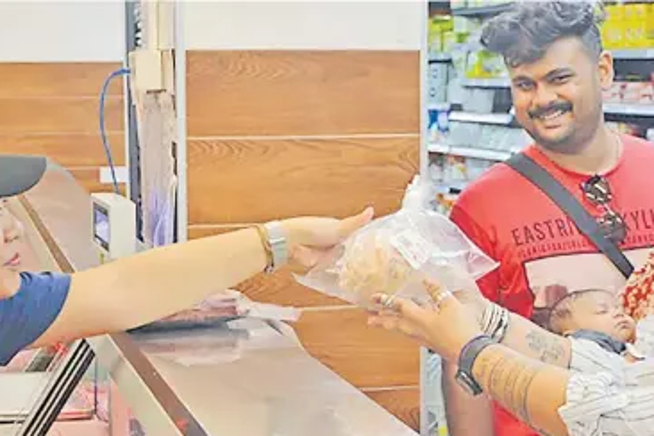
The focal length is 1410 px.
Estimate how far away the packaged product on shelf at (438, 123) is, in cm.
963.7
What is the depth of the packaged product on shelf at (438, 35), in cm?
946.9
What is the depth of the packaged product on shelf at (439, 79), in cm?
953.9
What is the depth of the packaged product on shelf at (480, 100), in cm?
882.0
